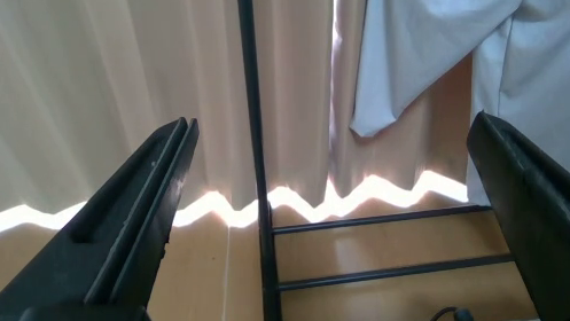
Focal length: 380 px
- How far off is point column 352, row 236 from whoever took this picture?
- 101.5 cm
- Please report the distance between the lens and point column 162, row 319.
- 89.8 cm
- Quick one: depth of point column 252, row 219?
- 109.0 cm
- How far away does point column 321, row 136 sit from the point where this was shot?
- 96.3 cm
